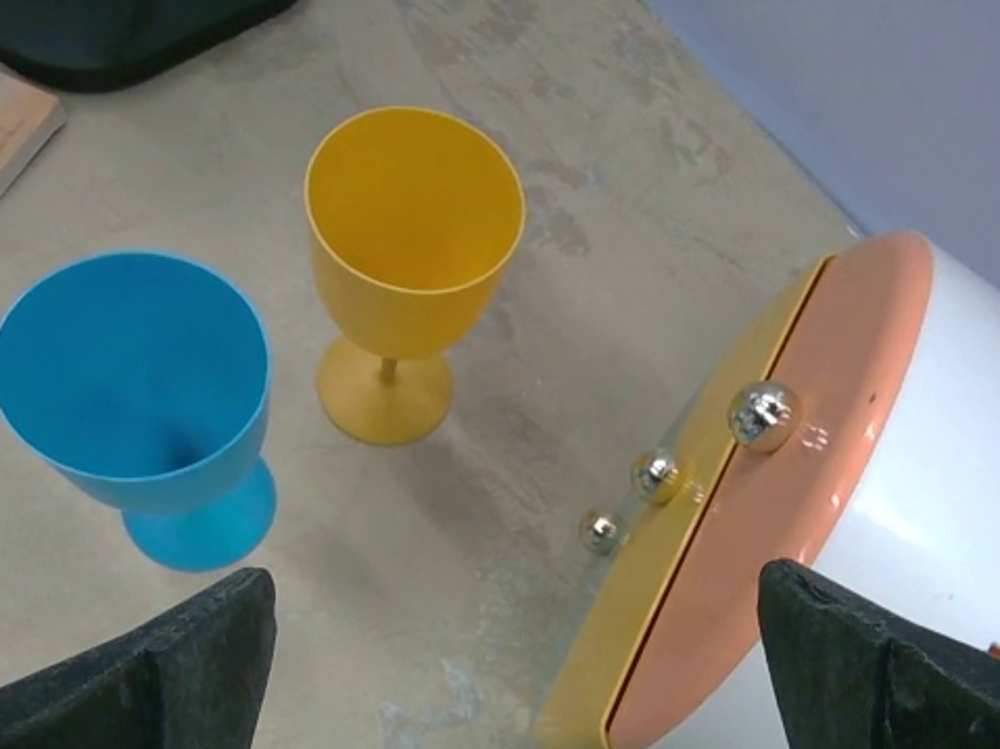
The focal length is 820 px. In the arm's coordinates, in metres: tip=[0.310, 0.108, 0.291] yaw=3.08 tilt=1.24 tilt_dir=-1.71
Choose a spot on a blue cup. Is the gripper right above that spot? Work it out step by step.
Blue cup: at (132, 355)
Spot straight below the gripper: (384, 701)
Error right in the image ≈ -0.112 m
Error up in the image ≈ 0.117 m
Image right, in the arm's axes = (cos(yaw), sin(yaw)) = (cos(3.08), sin(3.08)) = (-0.998, 0.062)
Image up, in the arm's axes = (-sin(yaw), cos(yaw)) = (-0.062, -0.998)
Move = error right · image right + error up · image up = -0.112 · (-0.998, 0.062) + 0.117 · (-0.062, -0.998) = (0.105, -0.124) m
Target = tip + move = (0.310, 0.108) + (0.105, -0.124) = (0.415, -0.016) m
Distance to move = √(0.105² + (-0.124)²) = 0.162 m
Lined up (within 0.02 m)? 0.162 ≥ 0.02, so no
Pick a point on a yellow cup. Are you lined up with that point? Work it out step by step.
Yellow cup: at (414, 199)
Spot straight below the gripper: (384, 701)
Error right in the image ≈ -0.008 m (measured parallel to the ground, though from here the point appears right of the landing spot)
Error up in the image ≈ 0.200 m
Image right, in the arm's axes = (cos(yaw), sin(yaw)) = (cos(3.08), sin(3.08)) = (-0.998, 0.062)
Image up, in the arm's axes = (-sin(yaw), cos(yaw)) = (-0.062, -0.998)
Move = error right · image right + error up · image up = -0.008 · (-0.998, 0.062) + 0.200 · (-0.062, -0.998) = (-0.004, -0.200) m
Target = tip + move = (0.310, 0.108) + (-0.004, -0.200) = (0.306, -0.092) m
Distance to move = √((-0.004)² + (-0.200)²) = 0.200 m
Lined up (within 0.02 m)? 0.200 ≥ 0.02, so no
